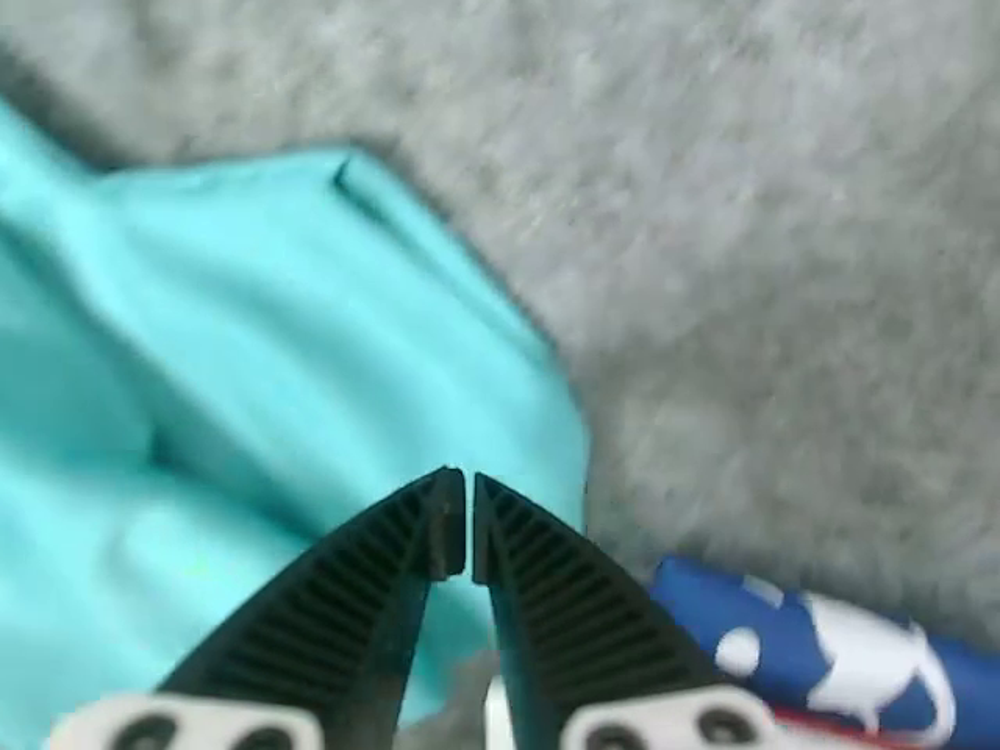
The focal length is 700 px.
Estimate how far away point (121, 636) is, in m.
0.174
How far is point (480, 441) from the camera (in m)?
0.157
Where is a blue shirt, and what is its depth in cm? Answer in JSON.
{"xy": [813, 641], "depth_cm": 16.0}
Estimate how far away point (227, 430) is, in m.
0.158
